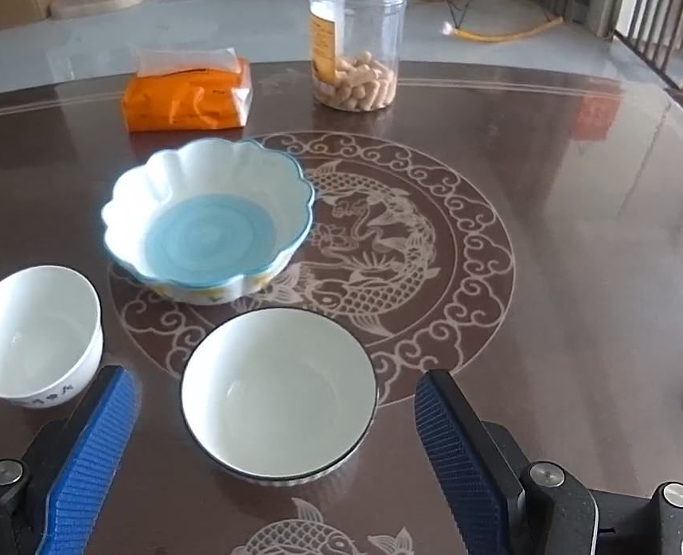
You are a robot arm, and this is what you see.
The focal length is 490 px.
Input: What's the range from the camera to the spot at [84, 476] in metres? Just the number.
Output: 0.084
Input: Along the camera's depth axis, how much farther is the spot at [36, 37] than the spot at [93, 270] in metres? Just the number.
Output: 1.618
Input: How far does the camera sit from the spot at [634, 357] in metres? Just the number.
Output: 0.364
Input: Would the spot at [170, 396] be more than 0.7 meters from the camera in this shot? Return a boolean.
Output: false
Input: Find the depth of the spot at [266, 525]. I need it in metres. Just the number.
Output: 0.275
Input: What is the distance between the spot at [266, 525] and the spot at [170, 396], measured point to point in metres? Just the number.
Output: 0.115
